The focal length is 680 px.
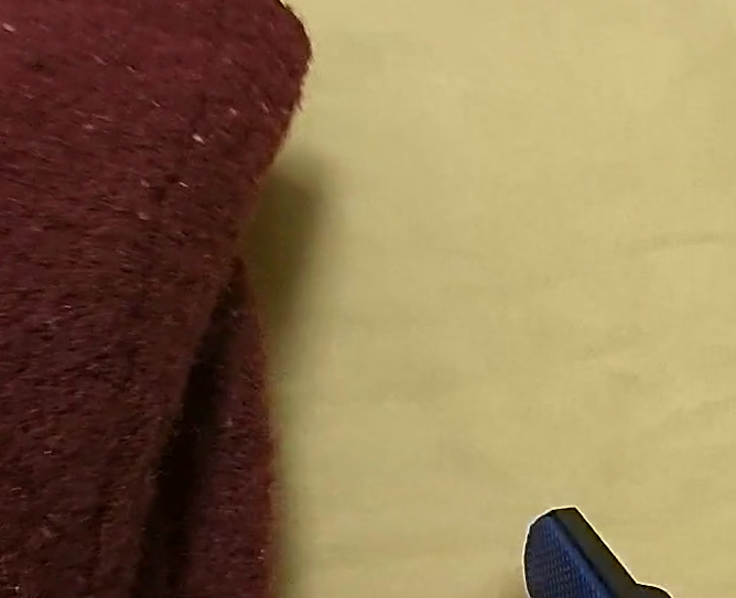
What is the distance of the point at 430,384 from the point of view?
6.38 inches

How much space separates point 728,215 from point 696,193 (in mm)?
12

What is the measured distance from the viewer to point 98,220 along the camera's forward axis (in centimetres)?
10.3

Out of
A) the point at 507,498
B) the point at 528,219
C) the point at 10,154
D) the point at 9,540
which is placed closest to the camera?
the point at 9,540

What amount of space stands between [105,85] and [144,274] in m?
0.038

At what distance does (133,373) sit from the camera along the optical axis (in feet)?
0.331

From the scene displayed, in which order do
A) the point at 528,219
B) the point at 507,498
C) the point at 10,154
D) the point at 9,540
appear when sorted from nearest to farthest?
1. the point at 9,540
2. the point at 10,154
3. the point at 507,498
4. the point at 528,219

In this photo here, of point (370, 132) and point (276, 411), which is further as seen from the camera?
point (370, 132)

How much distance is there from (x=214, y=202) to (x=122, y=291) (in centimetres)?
2.3

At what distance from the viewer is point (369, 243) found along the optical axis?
17.6 centimetres

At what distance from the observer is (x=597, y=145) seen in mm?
188

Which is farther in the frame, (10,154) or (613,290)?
(613,290)

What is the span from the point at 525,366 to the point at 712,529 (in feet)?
0.212

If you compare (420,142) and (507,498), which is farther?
(420,142)

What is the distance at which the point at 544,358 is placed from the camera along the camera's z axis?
0.164 metres

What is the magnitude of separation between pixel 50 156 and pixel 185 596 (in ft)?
0.261

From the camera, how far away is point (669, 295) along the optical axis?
0.560 ft

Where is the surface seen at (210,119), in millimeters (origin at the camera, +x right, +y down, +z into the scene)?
(-27, -32, 117)

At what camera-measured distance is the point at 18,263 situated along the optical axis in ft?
0.318

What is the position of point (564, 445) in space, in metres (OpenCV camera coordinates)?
(0.048, 0.034, 0.156)

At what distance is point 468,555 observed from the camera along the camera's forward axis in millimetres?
146

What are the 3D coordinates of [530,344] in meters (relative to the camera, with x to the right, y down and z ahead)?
(0.041, 0.011, 0.166)
